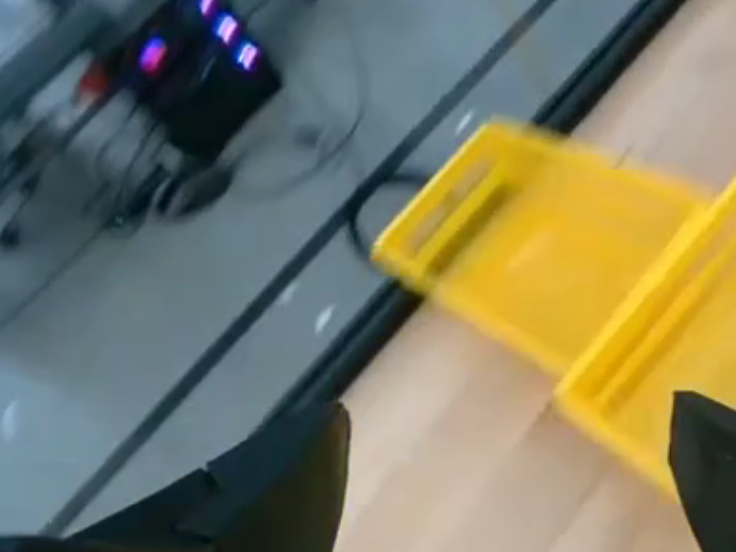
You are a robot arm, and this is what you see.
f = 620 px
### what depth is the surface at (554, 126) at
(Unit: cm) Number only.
40.6

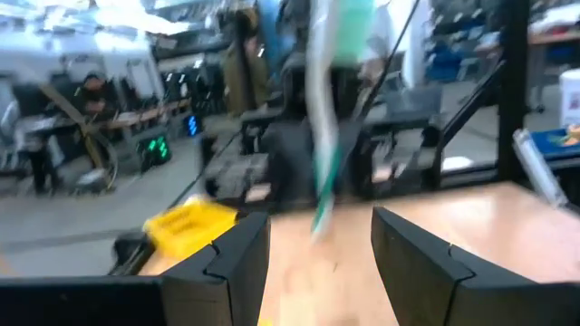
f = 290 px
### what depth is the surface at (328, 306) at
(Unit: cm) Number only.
36.6

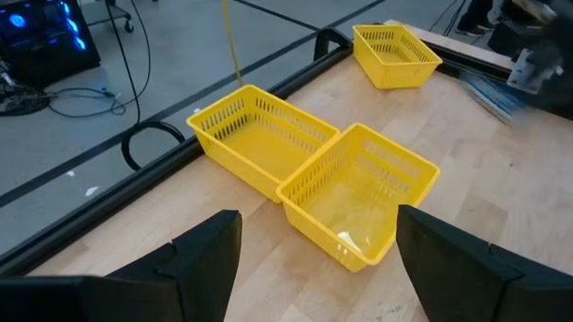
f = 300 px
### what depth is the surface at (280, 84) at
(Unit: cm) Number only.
50.0

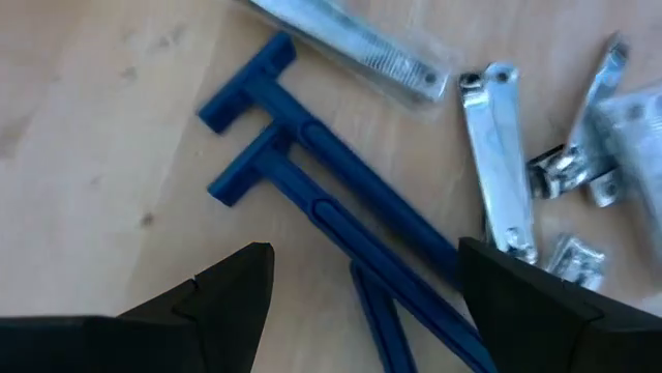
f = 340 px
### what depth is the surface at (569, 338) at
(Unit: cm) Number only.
6.1

